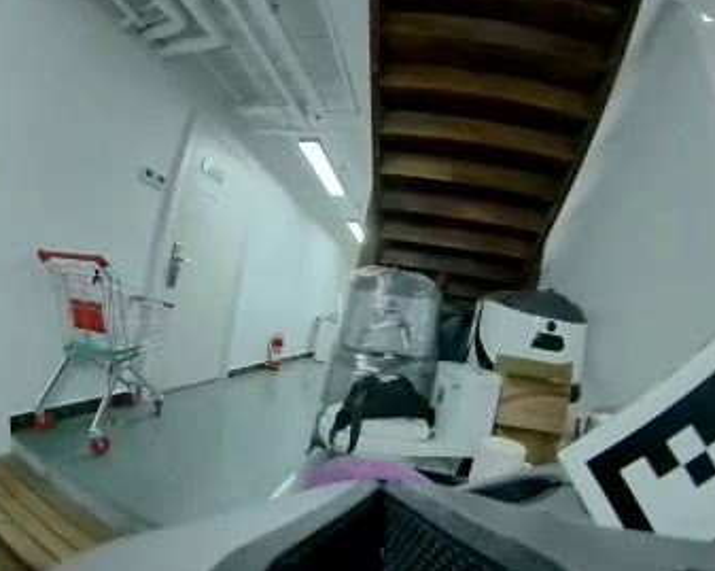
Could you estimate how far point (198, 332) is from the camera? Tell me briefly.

Point (198, 332) is at a depth of 252.9 cm.

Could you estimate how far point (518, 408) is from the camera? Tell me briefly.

Point (518, 408) is at a depth of 109.6 cm.

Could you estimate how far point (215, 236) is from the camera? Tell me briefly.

Point (215, 236) is at a depth of 262.8 cm.

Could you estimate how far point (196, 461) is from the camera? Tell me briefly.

Point (196, 461) is at a depth of 136.1 cm.

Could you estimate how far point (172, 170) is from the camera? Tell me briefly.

Point (172, 170) is at a depth of 203.6 cm.

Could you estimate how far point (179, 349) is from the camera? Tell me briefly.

Point (179, 349) is at a depth of 231.9 cm.

